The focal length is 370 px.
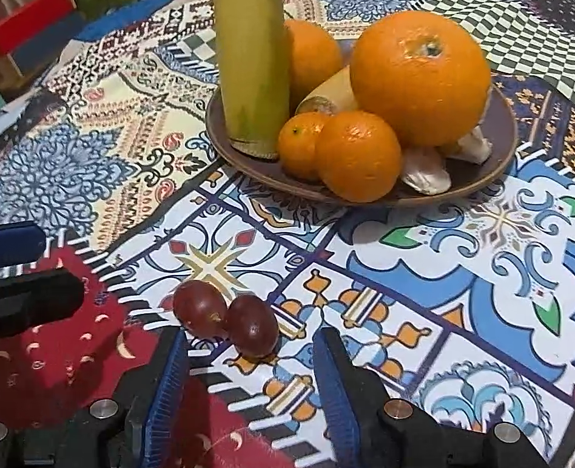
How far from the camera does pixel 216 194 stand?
197mm

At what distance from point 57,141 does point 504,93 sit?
33.1 cm

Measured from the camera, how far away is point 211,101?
0.23 meters

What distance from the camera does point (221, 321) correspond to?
0.438ft

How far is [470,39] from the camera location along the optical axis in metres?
0.13

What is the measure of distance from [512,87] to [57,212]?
338 mm

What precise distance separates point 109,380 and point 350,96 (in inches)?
6.76

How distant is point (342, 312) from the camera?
14.3cm

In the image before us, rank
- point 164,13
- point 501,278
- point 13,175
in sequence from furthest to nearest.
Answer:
point 164,13
point 13,175
point 501,278

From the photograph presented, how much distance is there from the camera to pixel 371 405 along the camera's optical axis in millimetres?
80

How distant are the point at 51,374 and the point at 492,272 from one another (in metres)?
0.19

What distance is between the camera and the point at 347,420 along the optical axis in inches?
3.07

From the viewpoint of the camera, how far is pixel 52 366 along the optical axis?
131 mm

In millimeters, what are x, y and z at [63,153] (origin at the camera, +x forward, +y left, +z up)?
(223, 153, 57)

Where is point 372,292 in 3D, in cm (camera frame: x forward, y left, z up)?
(14.6, -3.4, -2.3)

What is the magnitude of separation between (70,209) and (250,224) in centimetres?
11.1

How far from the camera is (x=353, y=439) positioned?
0.07 metres

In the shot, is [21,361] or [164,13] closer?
[21,361]

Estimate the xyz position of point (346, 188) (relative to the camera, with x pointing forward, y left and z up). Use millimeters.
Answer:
(144, -23, 18)

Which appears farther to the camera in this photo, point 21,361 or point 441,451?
point 21,361

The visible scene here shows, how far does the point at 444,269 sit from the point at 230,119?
12.8cm

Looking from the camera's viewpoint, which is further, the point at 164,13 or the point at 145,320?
the point at 164,13

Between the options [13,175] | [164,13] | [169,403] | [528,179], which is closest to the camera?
[169,403]
